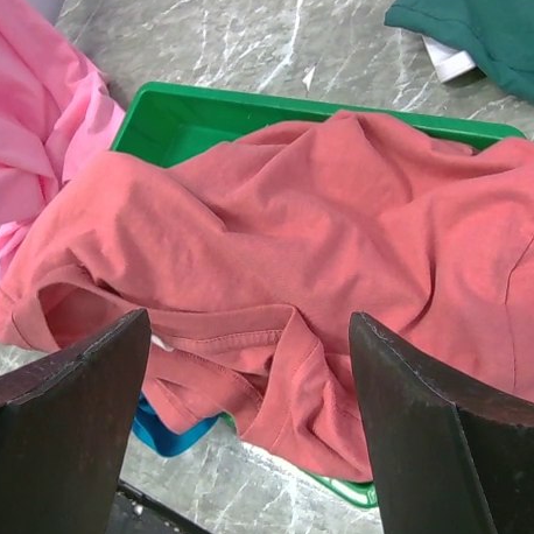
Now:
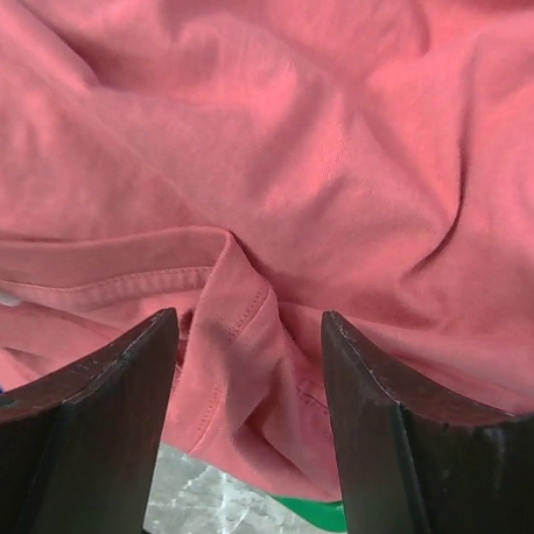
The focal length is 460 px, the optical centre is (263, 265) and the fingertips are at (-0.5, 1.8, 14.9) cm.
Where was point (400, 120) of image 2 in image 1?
[396, 241]
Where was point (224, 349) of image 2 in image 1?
[291, 378]
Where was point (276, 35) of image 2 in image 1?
[320, 198]
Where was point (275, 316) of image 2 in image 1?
[322, 357]
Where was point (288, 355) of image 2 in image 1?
[330, 380]
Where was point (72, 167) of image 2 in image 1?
[209, 272]
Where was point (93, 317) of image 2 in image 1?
[213, 359]
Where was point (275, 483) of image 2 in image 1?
[324, 465]
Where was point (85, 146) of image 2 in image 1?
[217, 260]
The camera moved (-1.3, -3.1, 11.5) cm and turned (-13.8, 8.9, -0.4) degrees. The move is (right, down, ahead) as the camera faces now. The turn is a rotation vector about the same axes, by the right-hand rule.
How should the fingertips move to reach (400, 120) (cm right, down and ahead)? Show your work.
In image 1: (396, 241)
Lens distortion: small
With the camera's turn undone = (396, 241) rotated by (13.8, -8.9, 0.4) degrees = (325, 129)
Shift in x = 325 - 400 = -75 px
Pixels from centre = 325 - 263 = 62 px
Depth = (focal length * move right - pixels from centre * move ahead) / shift = (460 * (-1.3) - 62 * 11.5) / (-75) = (-598 - 713) / (-75) = -1311 / (-75) = 17.5 cm
Right of the camera = (x - centre x) * depth / focal length = (400 - 263) * 17.5 / 460 = 5.2 cm
Down from the camera = (y - centre y) * depth / focal length = (120 - 265) * 17.5 / 460 = -5.5 cm
Offset = (right, down, depth) - fingertips = (5.2, -5.5, 17.5) - (-0.5, 1.8, 14.9) = (5.7, -7.3, 2.6) cm
Is that point where the fingertips would close? no
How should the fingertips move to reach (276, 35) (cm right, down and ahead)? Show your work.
In image 1: (320, 198)
Lens distortion: small
With the camera's turn undone = (320, 198) rotated by (13.8, -8.9, 0.4) degrees = (250, 79)
Shift in y = 79 - 35 = 44 px
Pixels from centre = 79 - 265 = -186 px
Depth = (focal length * move down - pixels from centre * move ahead) / shift = (460 * (-3.1) - (-186) * 11.5) / 44 = (-1426 - (-2139)) / 44 = 713 / 44 = 16.2 cm
Right of the camera = (x - centre x) * depth / focal length = (276 - 263) * 16.2 / 460 = 0.5 cm
Down from the camera = (y - centre y) * depth / focal length = (35 - 265) * 16.2 / 460 = -8.1 cm
Offset = (right, down, depth) - fingertips = (0.5, -8.1, 16.2) - (-0.5, 1.8, 14.9) = (1.0, -9.9, 1.3) cm
Is that point where the fingertips would close? no
